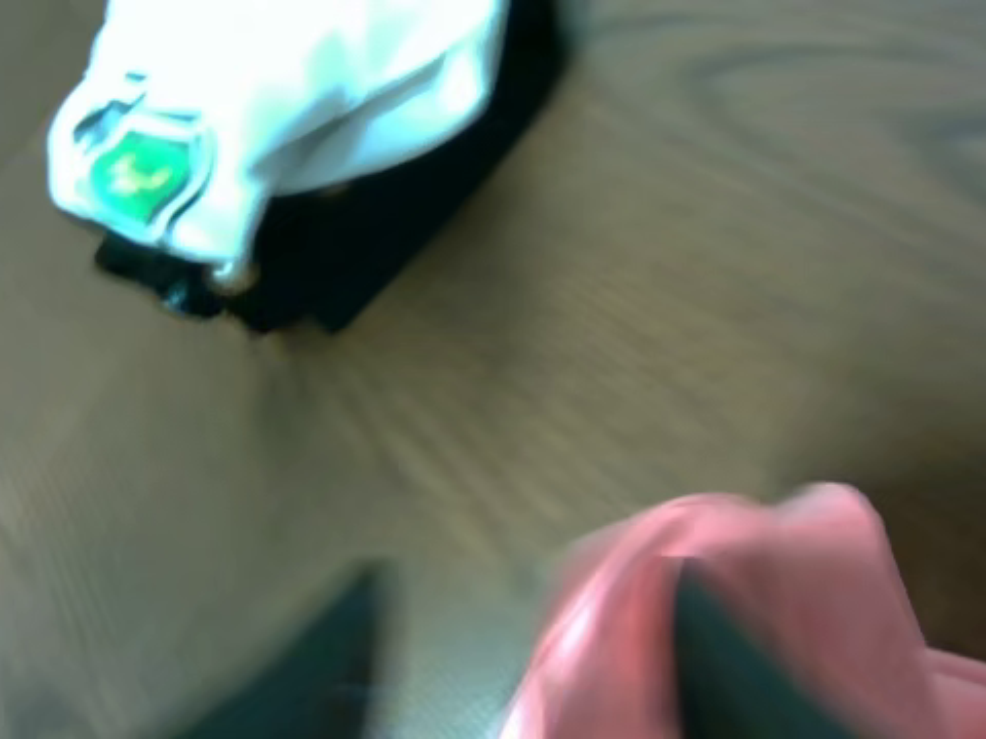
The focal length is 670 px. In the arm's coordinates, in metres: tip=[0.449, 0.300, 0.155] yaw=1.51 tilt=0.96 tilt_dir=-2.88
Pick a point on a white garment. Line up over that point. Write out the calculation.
White garment: pixel (294, 93)
Spot straight below the gripper: (722, 662)
Error right in the image ≈ -0.146 m
Error up in the image ≈ 0.239 m
Image right, in the arm's axes = (cos(yaw), sin(yaw)) = (cos(1.51), sin(1.51)) = (0.061, 0.998)
Image up, in the arm's axes = (-sin(yaw), cos(yaw)) = (-0.998, 0.061)
Move = error right × image right + error up × image up = -0.146 × (0.061, 0.998) + 0.239 × (-0.998, 0.061) = (-0.247, -0.131) m
New position = tip + move = (0.449, 0.300) + (-0.247, -0.131) = (0.202, 0.169) m
Distance to move = √((-0.247)² + (-0.131)²) = 0.280 m
Lined up before moving (within 0.02 m)? 0.280 ≥ 0.02, so no
